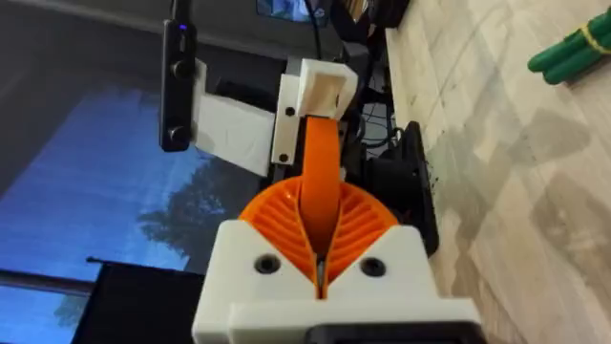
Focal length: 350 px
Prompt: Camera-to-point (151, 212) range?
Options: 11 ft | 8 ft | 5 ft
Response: 8 ft

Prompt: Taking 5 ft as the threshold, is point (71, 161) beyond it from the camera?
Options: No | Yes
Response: Yes

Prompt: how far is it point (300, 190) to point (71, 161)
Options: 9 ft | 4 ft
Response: 9 ft

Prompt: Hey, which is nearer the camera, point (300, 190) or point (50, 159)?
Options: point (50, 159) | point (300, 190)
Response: point (300, 190)

